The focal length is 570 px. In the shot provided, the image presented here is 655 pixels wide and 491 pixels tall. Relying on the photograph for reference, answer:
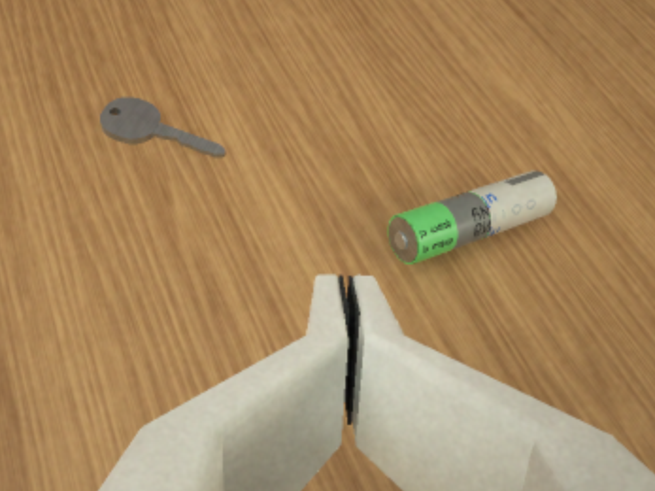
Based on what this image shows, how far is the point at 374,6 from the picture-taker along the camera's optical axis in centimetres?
29.5

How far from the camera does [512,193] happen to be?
8.37 inches

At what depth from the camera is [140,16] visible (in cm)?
25.3

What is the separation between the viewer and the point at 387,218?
217mm

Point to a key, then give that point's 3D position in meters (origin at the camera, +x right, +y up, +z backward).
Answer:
[148,125], at (-0.068, 0.045, -0.214)

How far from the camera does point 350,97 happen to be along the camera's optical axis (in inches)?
9.92

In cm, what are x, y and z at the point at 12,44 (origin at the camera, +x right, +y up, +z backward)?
(-12.8, 8.2, -22.7)

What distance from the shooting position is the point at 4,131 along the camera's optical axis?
0.661 feet

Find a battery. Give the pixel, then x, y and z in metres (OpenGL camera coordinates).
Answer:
(470, 216), at (0.050, 0.010, -0.203)

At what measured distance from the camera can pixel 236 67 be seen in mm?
248

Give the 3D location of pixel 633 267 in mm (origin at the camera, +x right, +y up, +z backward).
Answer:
(119, -9, -230)

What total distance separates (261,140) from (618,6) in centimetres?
24.8

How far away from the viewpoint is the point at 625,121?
28.4 cm
